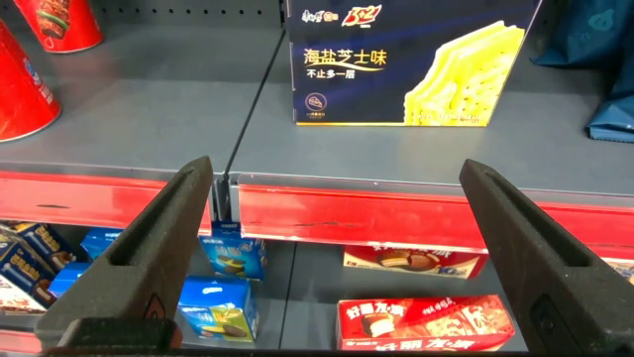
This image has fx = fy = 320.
> Would you say the dark blue cracker box at [411, 64] or pixel [484, 342] is farther from the camera?
A. the dark blue cracker box at [411, 64]
B. pixel [484, 342]
B.
> How far away from the viewer does pixel [391, 188] sit?
A. 35.9 centimeters
B. 22.1 centimeters
B.
> Distance of pixel [158, 68] from the lens?
A. 34.7 centimeters
B. 21.9 centimeters
C. 55.1 centimeters
D. 13.8 centimeters
A.
> In this picture, how far from the camera is pixel [508, 121]?
A. 54.4 centimeters
B. 6.5 centimeters
C. 26.8 centimeters
D. 13.2 centimeters
C.
> So how much further back is pixel [369, 33] than pixel [622, 329], then?
A. 7.6 centimeters
B. 10.8 centimeters
C. 15.5 centimeters
D. 5.3 centimeters
C.
